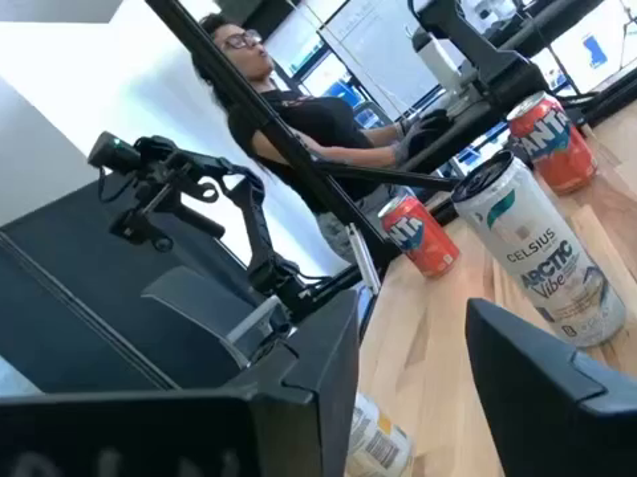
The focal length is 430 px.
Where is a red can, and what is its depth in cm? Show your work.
Position in the image: (420, 237)
Opposite edges: (390, 202), (446, 269)
Span in the image = √((446 − 390)² + (269 − 202)²) = 87 px
Actual span ≈ 12.5 cm
Distance = focal length × actual span ÷ span in the image = 430 × 12.5 ÷ 87 = 61.8 cm
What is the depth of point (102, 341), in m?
1.216
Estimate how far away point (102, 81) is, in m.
2.136
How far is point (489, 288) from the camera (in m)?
0.491
